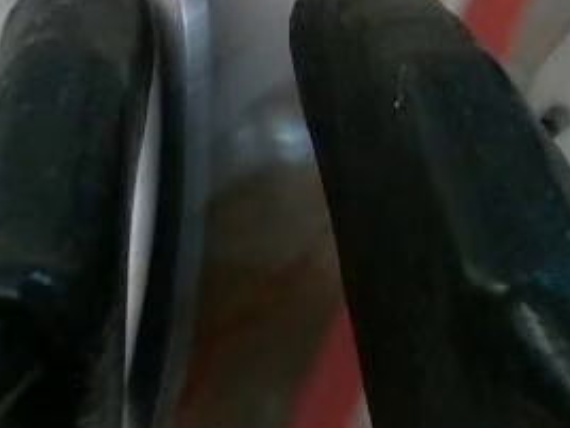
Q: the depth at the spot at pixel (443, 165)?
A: I'd estimate 6.3 cm.
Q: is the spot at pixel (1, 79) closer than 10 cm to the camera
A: Yes.
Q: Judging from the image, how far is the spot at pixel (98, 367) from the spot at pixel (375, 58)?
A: My estimate is 3.4 cm.
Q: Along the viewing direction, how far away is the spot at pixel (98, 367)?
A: Approximately 6.2 cm.
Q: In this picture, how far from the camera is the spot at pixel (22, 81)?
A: It's about 6.8 cm away.
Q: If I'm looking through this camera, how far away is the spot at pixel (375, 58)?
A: That's 7.4 cm.
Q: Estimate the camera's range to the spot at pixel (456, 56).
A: Around 7.2 cm.
